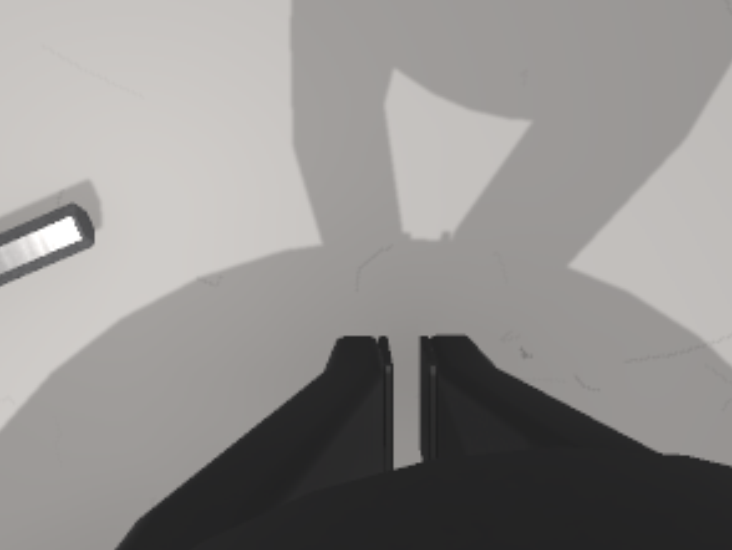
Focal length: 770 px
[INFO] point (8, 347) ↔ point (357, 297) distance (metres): 0.064
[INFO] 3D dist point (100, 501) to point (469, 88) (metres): 0.102
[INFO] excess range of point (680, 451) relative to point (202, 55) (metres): 0.021
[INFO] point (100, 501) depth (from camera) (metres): 0.147
